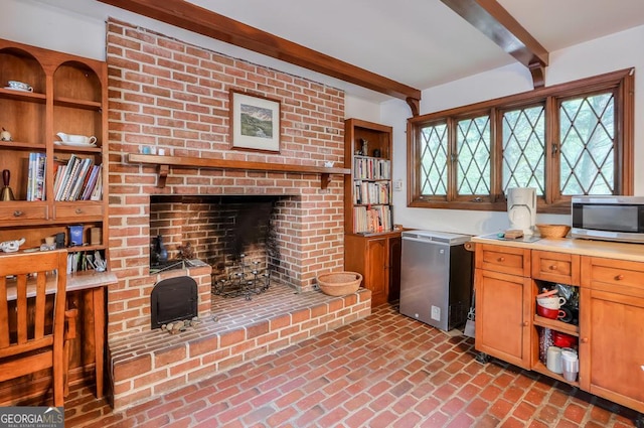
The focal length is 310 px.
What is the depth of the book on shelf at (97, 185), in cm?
194.8
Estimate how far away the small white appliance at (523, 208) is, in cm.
230.9
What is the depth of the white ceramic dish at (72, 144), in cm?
183.2
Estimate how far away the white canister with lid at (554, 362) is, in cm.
190.6
